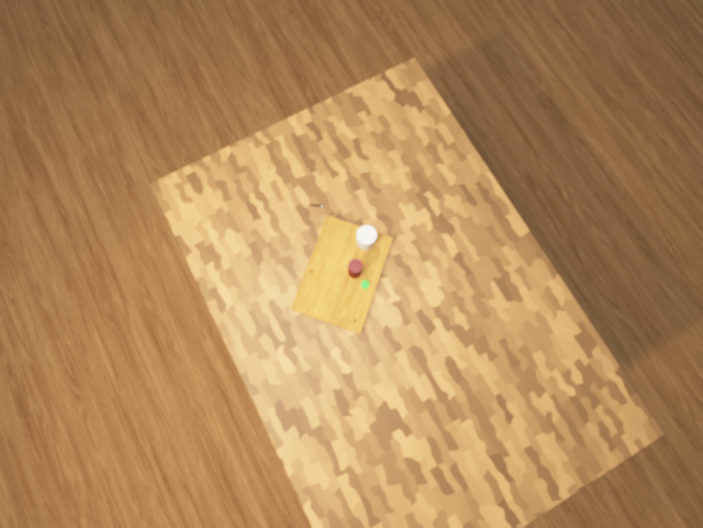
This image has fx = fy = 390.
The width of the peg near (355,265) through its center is 3 cm.
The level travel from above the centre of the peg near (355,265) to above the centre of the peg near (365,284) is 3 cm.
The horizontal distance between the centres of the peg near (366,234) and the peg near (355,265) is 7 cm.
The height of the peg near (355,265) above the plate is 6 cm.
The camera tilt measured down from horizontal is 78 deg.
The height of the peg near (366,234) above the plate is 5 cm.
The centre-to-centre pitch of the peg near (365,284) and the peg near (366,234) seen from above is 9 cm.
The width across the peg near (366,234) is 4 cm.
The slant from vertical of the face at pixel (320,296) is 90 deg.
